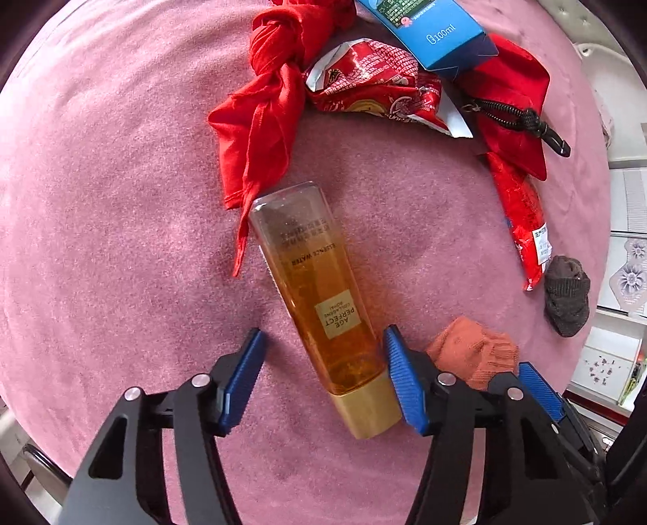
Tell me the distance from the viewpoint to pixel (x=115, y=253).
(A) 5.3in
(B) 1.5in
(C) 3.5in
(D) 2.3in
C
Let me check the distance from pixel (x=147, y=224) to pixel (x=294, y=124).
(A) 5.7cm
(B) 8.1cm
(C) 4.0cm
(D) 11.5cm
B
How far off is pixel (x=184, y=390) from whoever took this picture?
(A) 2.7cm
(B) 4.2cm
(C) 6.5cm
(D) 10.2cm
C
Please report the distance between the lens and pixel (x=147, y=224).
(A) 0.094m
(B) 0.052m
A
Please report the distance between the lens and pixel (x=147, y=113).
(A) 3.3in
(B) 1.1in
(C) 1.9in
A
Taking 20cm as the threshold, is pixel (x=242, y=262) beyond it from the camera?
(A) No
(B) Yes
A
